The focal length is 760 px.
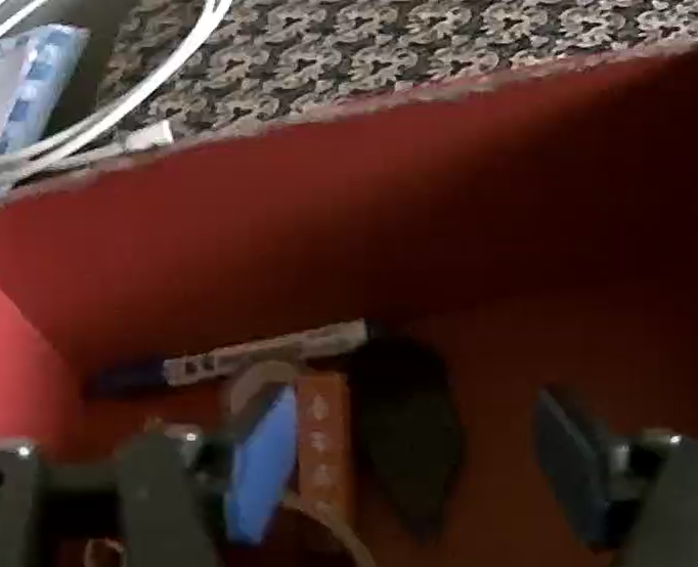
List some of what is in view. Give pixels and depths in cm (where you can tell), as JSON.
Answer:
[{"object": "marker pen", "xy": [240, 359], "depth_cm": 33.2}, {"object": "small brown packet", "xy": [326, 436], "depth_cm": 28.9}, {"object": "white cable coil", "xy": [86, 55]}]

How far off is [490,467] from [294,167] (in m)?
0.14

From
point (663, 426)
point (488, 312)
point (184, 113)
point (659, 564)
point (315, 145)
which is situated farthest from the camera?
point (184, 113)

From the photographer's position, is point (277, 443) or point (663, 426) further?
point (663, 426)

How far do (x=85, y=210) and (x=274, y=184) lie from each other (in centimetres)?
7.0

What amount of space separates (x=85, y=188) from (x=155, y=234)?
0.03m

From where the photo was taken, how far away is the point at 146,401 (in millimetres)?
339

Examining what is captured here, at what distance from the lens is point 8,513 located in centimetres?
8.1

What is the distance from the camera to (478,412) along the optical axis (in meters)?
0.31

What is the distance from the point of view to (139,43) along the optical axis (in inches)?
20.55

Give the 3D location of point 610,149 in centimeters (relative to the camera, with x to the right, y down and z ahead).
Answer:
(9.6, -4.8, 26.6)

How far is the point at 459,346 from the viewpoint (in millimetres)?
326

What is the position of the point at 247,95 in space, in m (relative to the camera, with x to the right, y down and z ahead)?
(-0.064, -0.115, 0.461)

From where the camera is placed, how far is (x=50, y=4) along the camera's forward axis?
616 mm

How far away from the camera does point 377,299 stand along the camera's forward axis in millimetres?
324

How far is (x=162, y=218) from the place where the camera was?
0.27m

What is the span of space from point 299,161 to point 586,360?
0.15m

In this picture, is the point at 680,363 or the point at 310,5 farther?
the point at 310,5
